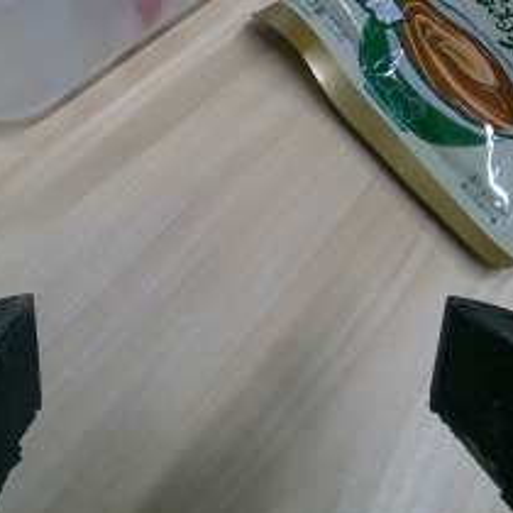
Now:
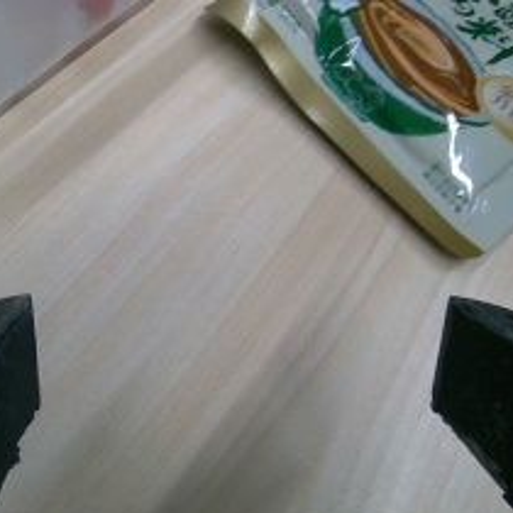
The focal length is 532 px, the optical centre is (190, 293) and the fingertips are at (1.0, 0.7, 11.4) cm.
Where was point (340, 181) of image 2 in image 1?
[379, 188]
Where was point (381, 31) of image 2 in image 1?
[425, 44]
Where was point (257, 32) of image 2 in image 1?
[304, 41]
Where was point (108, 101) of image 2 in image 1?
[157, 101]
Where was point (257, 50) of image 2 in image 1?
[303, 57]
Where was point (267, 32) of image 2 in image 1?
[313, 41]
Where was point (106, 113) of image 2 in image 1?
[155, 113]
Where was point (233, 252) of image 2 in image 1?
[274, 252]
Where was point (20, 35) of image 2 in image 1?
[80, 36]
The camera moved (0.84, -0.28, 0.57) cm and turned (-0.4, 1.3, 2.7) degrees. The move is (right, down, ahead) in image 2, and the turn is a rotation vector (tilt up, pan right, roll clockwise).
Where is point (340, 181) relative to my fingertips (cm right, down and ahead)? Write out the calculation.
In image 1: (379, 188)
Lens distortion: small
Corrected for the turn = (379, 188) rotated by (0.4, -1.3, -2.7) degrees = (361, 177)
Disparity in x = 361 − 340 = 21 px
Pixels from centre = 361 − 190 = 171 px
Depth = (focal length × move right − pixels from centre × move ahead) ÷ disparity = (532 × 0.84 − 171 × 0.57) ÷ 21 = (446.88 − 97.47) ÷ 21 = 349.41 ÷ 21 = 16.6 cm
Right of the camera = (x − centre x) × depth ÷ focal length = (340 − 190) × 16.6 ÷ 532 = 4.7 cm
Down from the camera = (y − centre y) × depth ÷ focal length = (181 − 293) × 16.6 ÷ 532 = -3.5 cm
From the fingertips = (right, down, depth) − fingertips = (4.7, -3.5, 16.6) − (1.0, 0.7, 11.4) = (3.7, -4.2, 5.2) cm
Would closing now pinch that exact spot? no
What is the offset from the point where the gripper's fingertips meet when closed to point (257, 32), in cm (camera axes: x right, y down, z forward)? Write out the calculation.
In image 1: (304, 41)
Lens distortion: small
Corrected for the turn = (304, 41) rotated by (0.4, -1.3, -2.7) degrees = (280, 33)
Disparity in x = 280 − 257 = 23 px
Pixels from centre = 280 − 190 = 90 px
Depth = (focal length × move right − pixels from centre × move ahead) ÷ disparity = (532 × 0.84 − 90 × 0.57) ÷ 23 = (446.88 − 51.3) ÷ 23 = 395.58 ÷ 23 = 17.2 cm
Right of the camera = (x − centre x) × depth ÷ focal length = (257 − 190) × 17.2 ÷ 532 = 2.2 cm
Down from the camera = (y − centre y) × depth ÷ focal length = (32 − 293) × 17.2 ÷ 532 = -8.4 cm
From the fingertips = (right, down, depth) − fingertips = (2.2, -8.4, 17.2) − (1.0, 0.7, 11.4) = (1.2, -9.1, 5.8) cm
Would closing now pinch that exact spot? no
